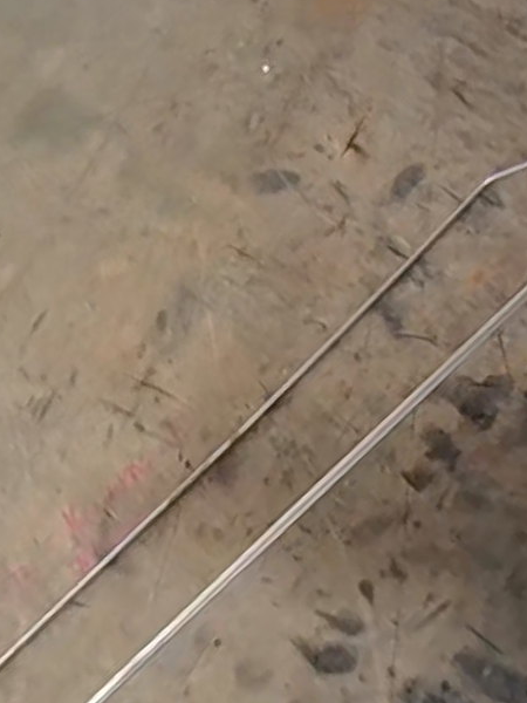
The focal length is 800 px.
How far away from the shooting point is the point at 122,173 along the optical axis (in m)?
0.627

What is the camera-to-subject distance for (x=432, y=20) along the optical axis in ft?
2.079

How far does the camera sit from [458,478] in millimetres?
612

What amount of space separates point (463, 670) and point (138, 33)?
21.51 inches

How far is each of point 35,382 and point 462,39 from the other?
43.8 centimetres

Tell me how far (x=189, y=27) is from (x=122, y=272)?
0.211m

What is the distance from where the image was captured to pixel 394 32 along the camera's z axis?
0.632 meters

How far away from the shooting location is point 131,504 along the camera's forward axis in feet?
1.999

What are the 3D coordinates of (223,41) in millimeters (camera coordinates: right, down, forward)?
(-33, -255, 634)

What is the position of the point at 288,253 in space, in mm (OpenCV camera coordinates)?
(20, -77, 620)

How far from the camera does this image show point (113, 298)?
0.621 m

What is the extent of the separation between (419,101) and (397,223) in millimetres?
104

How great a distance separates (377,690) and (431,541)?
0.109 m

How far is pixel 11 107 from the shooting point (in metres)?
0.629

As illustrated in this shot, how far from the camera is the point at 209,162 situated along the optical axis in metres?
0.625

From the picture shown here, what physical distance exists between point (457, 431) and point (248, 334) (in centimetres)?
17.3

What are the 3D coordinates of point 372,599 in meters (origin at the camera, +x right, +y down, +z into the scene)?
(0.079, 0.177, 0.605)

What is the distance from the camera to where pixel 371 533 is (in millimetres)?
607
